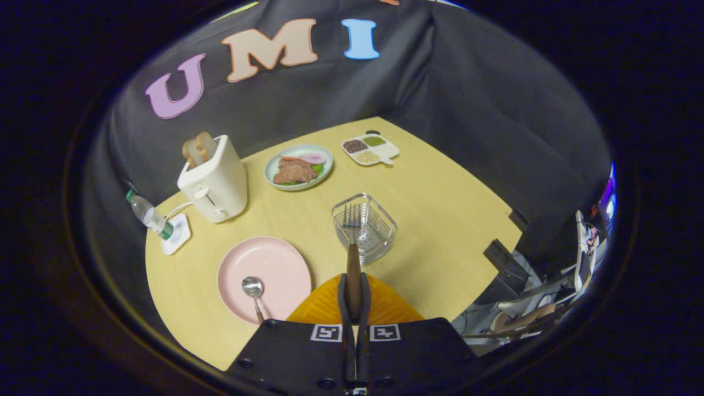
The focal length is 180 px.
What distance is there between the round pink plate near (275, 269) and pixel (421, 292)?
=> 28.7 centimetres
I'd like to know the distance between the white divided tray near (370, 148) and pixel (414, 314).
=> 57.5 centimetres
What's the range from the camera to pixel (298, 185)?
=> 43.0 centimetres
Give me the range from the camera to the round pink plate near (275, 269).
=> 31.0 centimetres
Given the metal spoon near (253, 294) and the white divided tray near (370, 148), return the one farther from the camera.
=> the white divided tray
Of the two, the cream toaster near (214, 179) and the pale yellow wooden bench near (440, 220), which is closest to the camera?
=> the cream toaster
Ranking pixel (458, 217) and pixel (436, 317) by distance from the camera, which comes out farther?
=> pixel (458, 217)
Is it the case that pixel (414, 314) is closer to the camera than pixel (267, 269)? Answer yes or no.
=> yes
